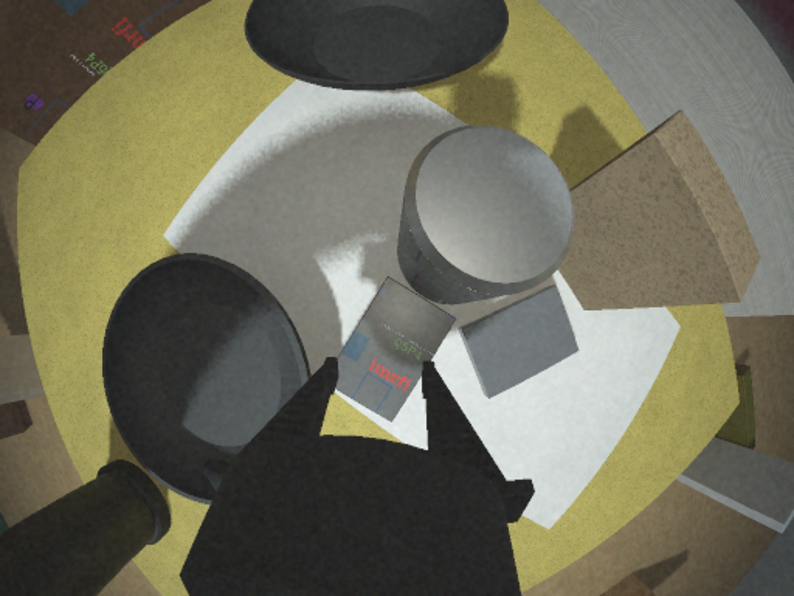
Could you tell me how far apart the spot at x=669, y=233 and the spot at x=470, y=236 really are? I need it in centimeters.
10 centimeters

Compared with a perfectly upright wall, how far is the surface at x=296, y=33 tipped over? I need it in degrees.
48°

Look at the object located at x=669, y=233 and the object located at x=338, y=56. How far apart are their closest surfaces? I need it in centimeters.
11 centimeters

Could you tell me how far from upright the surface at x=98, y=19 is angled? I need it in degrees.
0°

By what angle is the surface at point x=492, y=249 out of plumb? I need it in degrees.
90°

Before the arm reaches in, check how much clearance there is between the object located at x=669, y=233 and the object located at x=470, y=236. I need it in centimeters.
3 centimeters

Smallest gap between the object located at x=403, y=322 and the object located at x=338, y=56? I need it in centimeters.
12 centimeters

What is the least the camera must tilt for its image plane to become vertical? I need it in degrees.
86°

